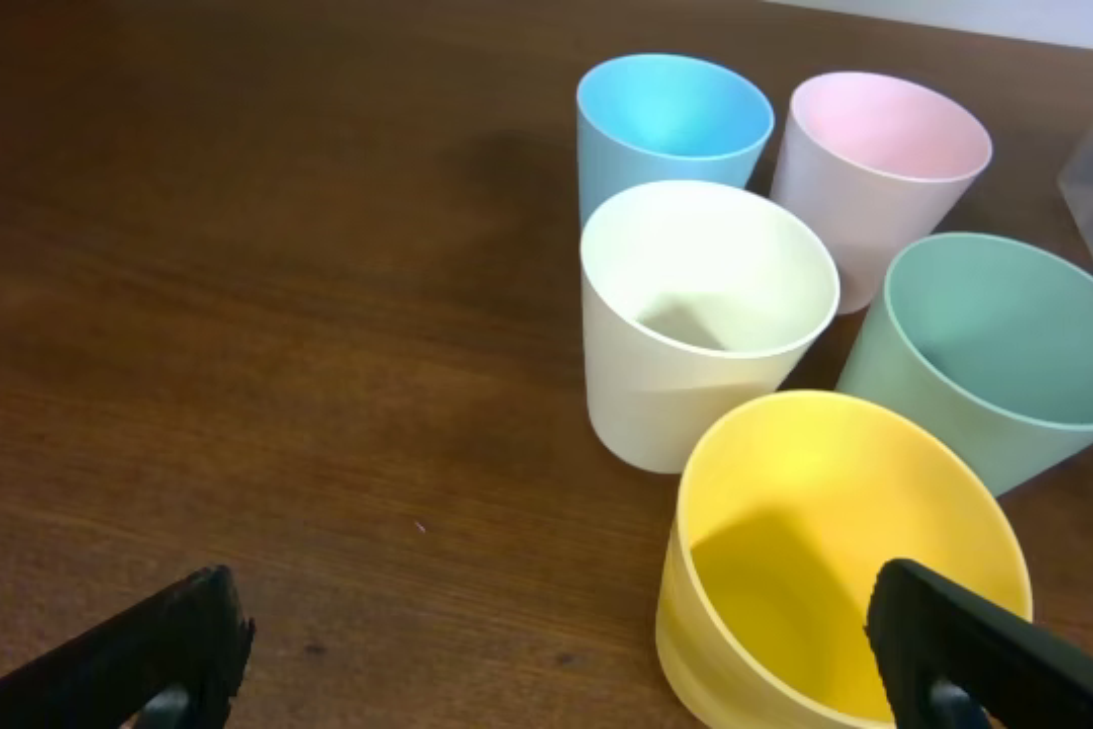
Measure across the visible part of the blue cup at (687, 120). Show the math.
Real size ≈ 7.7 cm
Opposite edges: (577, 145), (767, 103)
Size in the image = sqrt((767 - 577)^2 + (145 - 103)^2) = 195 px
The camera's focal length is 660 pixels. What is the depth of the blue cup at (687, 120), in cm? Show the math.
Depth = focal length * real size / size in the image = 660 * 7.7 / 195 = 26.1 cm
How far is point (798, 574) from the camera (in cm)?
20.8
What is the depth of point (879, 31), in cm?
50.9
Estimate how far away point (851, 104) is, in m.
0.279
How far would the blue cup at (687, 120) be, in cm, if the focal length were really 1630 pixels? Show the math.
Depth = focal length * real size / size in the image = 1630 * 7.7 / 195 = 64.4 cm
